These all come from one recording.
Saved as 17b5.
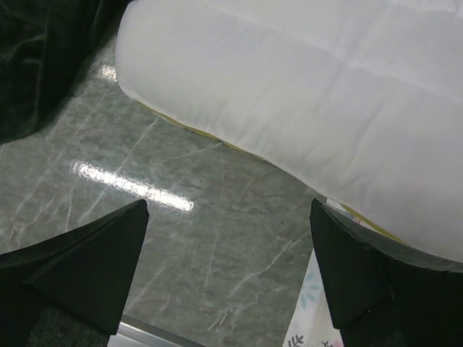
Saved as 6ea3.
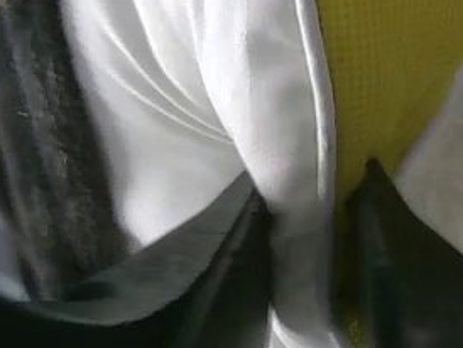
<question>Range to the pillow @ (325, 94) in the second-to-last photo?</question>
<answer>Approx. 22.0cm.</answer>
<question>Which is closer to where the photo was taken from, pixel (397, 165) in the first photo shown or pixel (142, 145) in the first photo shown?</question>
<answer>Pixel (397, 165) in the first photo shown.</answer>
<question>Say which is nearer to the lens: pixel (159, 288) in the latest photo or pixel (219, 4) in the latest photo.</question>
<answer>Pixel (159, 288) in the latest photo.</answer>
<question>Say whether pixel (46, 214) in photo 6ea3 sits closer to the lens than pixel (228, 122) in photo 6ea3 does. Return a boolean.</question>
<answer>False</answer>
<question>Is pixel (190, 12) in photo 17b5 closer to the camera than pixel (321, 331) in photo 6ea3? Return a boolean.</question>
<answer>False</answer>
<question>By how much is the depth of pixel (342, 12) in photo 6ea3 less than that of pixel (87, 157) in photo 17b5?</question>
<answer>27.0cm.</answer>
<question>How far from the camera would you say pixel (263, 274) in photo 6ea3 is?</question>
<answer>Approx. 11.8cm.</answer>
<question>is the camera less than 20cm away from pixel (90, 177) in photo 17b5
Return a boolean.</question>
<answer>False</answer>
